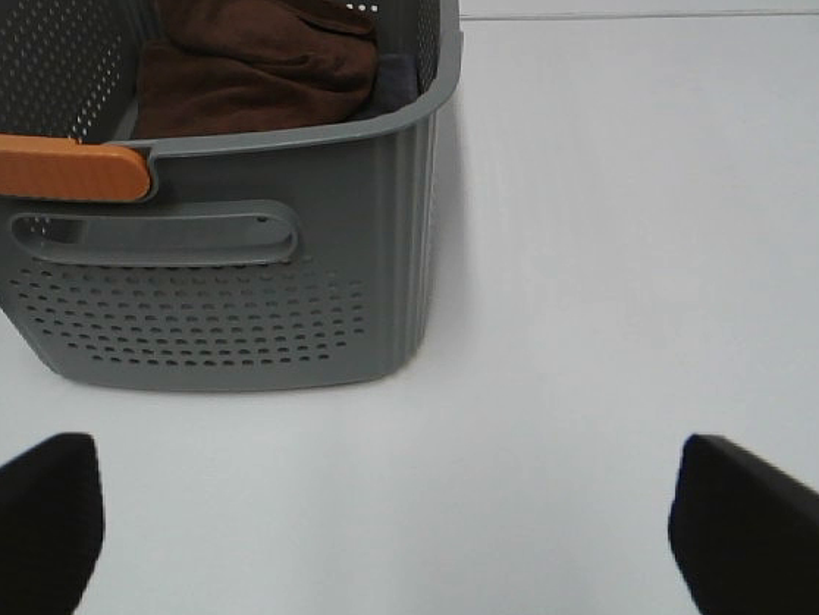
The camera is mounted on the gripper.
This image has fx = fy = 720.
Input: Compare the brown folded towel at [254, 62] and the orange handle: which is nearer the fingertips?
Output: The orange handle
